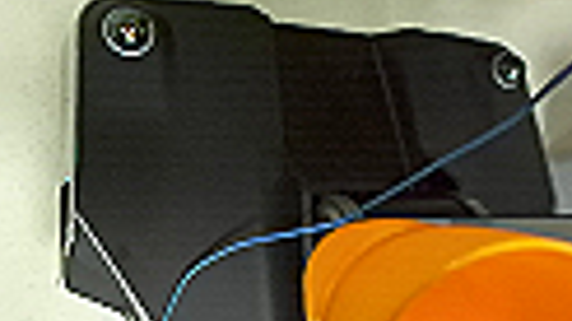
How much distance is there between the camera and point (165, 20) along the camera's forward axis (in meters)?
0.465

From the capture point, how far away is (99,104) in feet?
1.373

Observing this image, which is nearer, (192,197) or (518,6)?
(192,197)

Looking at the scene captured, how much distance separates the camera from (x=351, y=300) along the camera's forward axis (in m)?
0.174

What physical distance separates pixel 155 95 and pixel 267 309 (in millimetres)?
250

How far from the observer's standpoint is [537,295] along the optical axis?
0.199 metres

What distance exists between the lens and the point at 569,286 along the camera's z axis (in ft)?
0.613

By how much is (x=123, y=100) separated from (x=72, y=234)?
14.6 centimetres

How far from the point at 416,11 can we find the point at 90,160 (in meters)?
0.848

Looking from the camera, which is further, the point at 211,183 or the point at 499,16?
the point at 499,16

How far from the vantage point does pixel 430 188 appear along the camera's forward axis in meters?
0.557

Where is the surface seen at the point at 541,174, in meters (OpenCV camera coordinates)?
(0.369, 0.021, 0.649)

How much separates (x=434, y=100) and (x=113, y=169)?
43.0 centimetres

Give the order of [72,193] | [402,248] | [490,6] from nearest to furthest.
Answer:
[402,248] → [72,193] → [490,6]

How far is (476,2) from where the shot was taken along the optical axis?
3.561ft

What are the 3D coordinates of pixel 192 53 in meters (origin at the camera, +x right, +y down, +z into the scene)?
(-0.105, -0.121, 0.469)

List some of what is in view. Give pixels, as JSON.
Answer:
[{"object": "orange bowl", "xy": [472, 304]}]

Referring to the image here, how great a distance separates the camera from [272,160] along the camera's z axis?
0.466m
